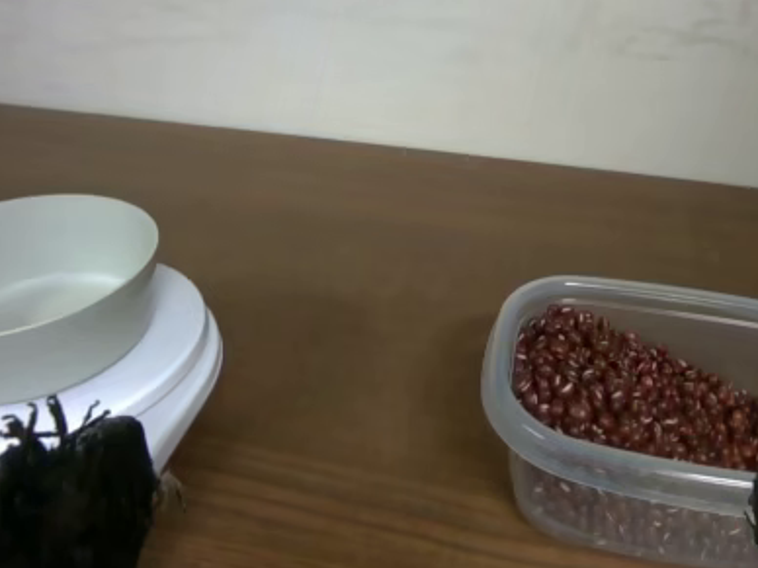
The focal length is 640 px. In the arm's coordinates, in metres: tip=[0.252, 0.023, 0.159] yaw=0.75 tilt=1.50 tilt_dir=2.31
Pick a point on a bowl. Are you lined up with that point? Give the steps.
Bowl: pixel (12, 287)
Spot straight below the gripper: below the picture
Error right in the picture ≈ -0.232 m
Error up in the picture ≈ 0.205 m
Picture right, in the arm's axes = (cos(yaw), sin(yaw)) = (cos(0.75), sin(0.75)) = (0.732, 0.682)
Picture up, in the arm's axes = (-sin(yaw), cos(yaw)) = (-0.682, 0.732)
Move = error right × picture right + error up × picture up = -0.232 × (0.732, 0.682) + 0.205 × (-0.682, 0.732) = (-0.310, -0.008) m
Goal = tip + move = (0.252, 0.023) + (-0.310, -0.008) = (-0.058, 0.015) m
Length of the move = √((-0.310)² + (-0.008)²) = 0.310 m
Lined up (within 0.02 m)? 0.310 ≥ 0.02, so no
